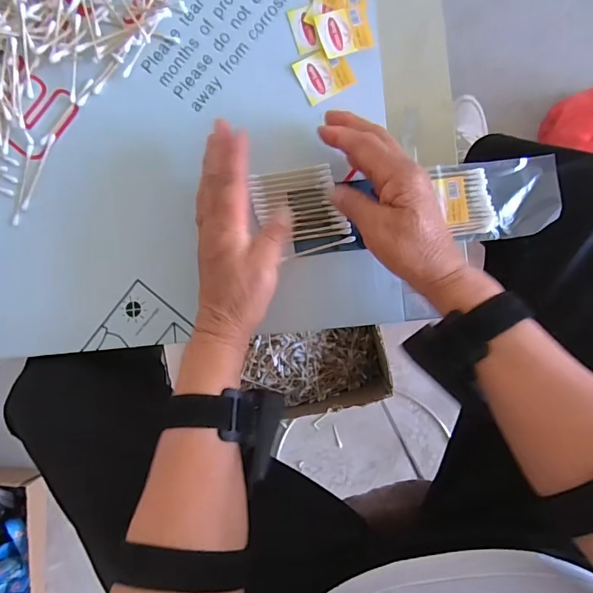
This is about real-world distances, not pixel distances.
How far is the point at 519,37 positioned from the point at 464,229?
0.728 m

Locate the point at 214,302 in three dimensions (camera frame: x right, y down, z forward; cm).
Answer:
(-5.8, 0.4, 30.5)

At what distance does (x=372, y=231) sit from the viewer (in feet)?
0.962

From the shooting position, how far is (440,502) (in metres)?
0.377

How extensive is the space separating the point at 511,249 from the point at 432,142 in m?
0.126

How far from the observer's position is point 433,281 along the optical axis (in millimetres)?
288

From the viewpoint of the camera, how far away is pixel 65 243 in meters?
0.392

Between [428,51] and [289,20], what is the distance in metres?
0.123

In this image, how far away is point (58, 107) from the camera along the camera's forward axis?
38.5 cm

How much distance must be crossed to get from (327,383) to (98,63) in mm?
561

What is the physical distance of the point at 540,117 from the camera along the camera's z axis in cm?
80.9

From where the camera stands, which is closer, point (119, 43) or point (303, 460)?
point (119, 43)

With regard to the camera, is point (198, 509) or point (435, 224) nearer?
point (198, 509)

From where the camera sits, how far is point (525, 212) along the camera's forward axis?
36.5 cm

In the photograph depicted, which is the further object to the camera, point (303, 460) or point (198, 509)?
point (303, 460)

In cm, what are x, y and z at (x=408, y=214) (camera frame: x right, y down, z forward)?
(7.4, -5.4, 28.4)

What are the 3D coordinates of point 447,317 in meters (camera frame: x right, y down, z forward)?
(0.102, 0.014, 0.294)

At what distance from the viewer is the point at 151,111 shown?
383mm

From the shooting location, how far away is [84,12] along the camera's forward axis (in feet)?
1.236

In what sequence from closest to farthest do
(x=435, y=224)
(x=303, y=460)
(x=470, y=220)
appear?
(x=435, y=224) → (x=470, y=220) → (x=303, y=460)

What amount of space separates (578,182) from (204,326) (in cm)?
33.0

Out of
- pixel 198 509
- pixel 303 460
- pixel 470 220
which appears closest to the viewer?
pixel 198 509

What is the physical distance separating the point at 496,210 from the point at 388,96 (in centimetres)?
13.5
